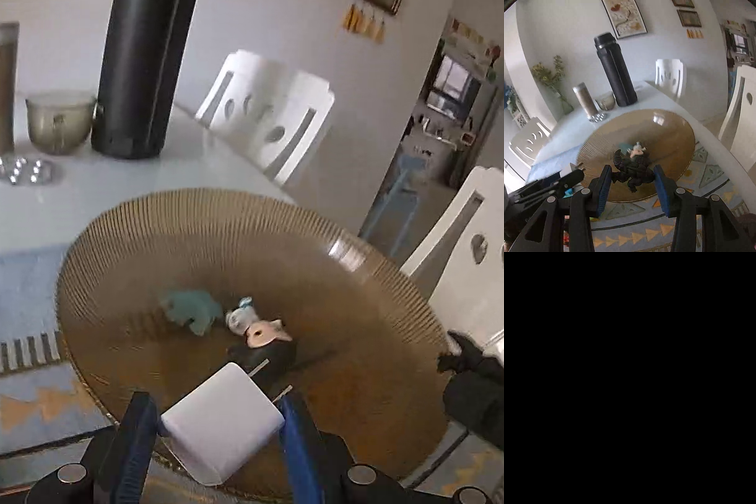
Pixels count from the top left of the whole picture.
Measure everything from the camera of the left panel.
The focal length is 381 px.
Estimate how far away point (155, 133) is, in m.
0.482
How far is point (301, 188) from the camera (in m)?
1.374
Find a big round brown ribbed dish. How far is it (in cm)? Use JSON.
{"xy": [343, 262], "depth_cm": 31.7}
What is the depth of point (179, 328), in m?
0.287
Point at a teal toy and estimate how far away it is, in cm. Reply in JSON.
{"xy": [188, 309], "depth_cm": 28.1}
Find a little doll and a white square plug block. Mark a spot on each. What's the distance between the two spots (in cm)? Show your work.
Little doll: at (262, 328), depth ~ 26.2 cm
White square plug block: at (219, 430), depth ~ 10.2 cm
Difference across the image ~ 3.7 cm
Depth difference = 26.2 - 10.2 = 16.0 cm
Total distance = sqrt(difference across the image**2 + depth difference**2) = sqrt(3.7**2 + 16.0**2) = 16.4 cm
